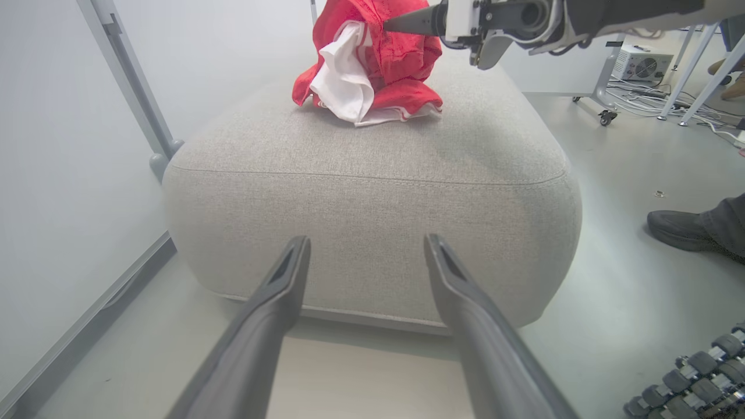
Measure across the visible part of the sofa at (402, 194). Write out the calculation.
Physical span ~ 51.9 cm
Opposite edges: (164, 208), (576, 184)
Apparent span = sqrt((576 - 164)**2 + (208 - 184)**2) = 413 px
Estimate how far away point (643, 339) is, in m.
0.486
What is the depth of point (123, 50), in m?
0.533
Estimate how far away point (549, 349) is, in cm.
48.5
